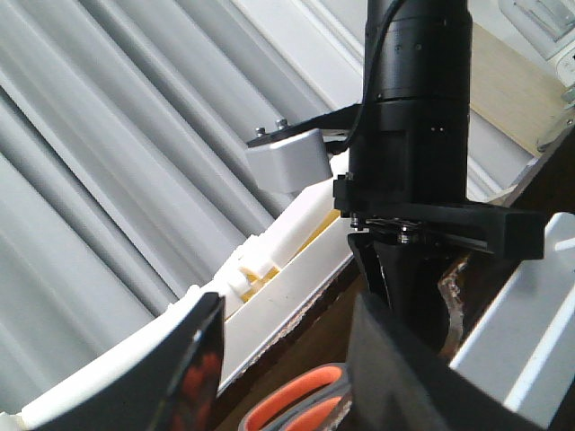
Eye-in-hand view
The z-distance from the camera to pixel (212, 68) is 101.4cm.
The distance from the camera to the scissors at (296, 409) is 20.8cm.
Pixel (425, 22) lies at roughly 21.5cm from the camera.
The direct distance between the scissors at (296, 409) and pixel (425, 22) works out to 19.3cm.
Comparing how far pixel (485, 312) and pixel (274, 36) are from the camera, the nearer is pixel (485, 312).
